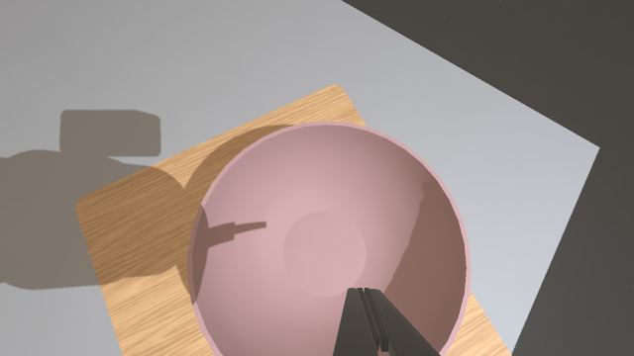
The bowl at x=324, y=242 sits 25 centimetres from the camera.
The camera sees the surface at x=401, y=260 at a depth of 24 centimetres.
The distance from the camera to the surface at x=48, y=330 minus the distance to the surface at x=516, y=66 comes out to -86 centimetres.
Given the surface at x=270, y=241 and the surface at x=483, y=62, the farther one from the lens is the surface at x=483, y=62.
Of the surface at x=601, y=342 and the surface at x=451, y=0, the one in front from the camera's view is the surface at x=601, y=342.
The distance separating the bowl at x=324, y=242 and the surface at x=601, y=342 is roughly 108 centimetres.
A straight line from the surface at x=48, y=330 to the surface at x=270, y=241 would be 19 centimetres long.
